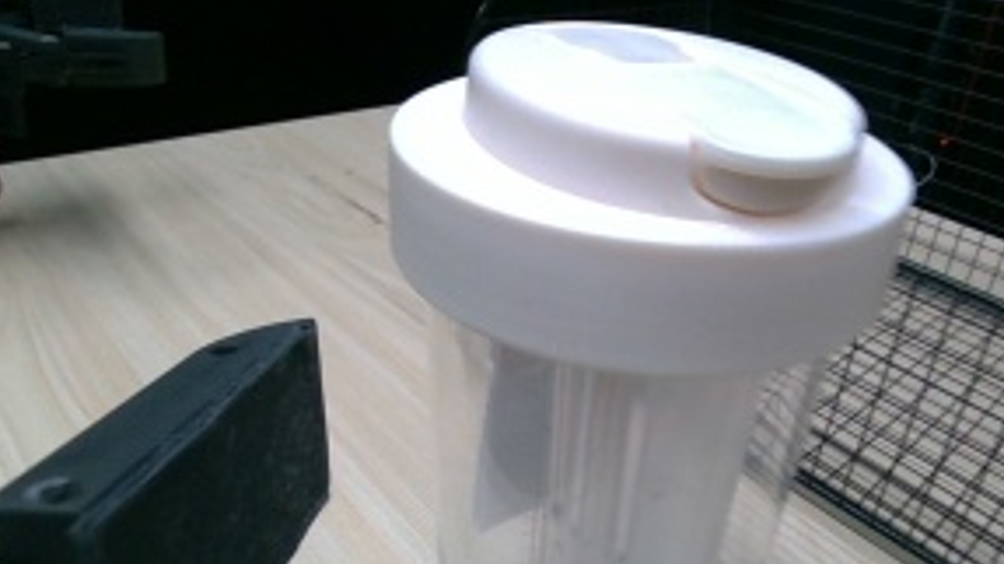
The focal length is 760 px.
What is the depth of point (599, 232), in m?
0.092
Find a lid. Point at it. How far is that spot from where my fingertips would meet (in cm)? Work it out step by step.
Where the fingertips would meet: at (674, 331), depth ≈ 11.2 cm
Lid: at (648, 190), depth ≈ 9.6 cm
Forward = object depth - fingertip depth = 9.6 - 11.2 = -1.6 cm
Right of the fingertips ≈ -0.5 cm
Down from the fingertips ≈ -1.9 cm
Distance = √(forward² + right² + down²) = √((-1.6)² + (-0.5)² + (-1.9)²) = 2.5 cm
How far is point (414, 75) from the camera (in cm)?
134.6
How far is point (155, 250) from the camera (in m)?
0.403
